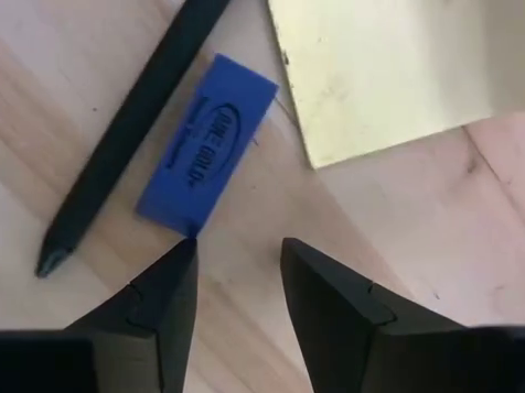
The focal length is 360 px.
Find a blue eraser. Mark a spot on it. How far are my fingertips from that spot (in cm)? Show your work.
Where the fingertips would meet: pixel (248, 258), depth ~ 10.9 cm
Blue eraser: pixel (206, 146), depth ~ 9.4 cm
Ahead = object depth - fingertip depth = 9.4 - 10.9 = -1.5 cm
Right of the fingertips ~ -1.2 cm
Down from the fingertips ~ -3.2 cm
Straight-line distance = sqrt(ahead**2 + right**2 + down**2) = sqrt((-1.5)**2 + (-1.2)**2 + (-3.2)**2) = 3.7 cm
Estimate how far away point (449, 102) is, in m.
0.101
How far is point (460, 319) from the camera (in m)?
0.110
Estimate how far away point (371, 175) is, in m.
0.103
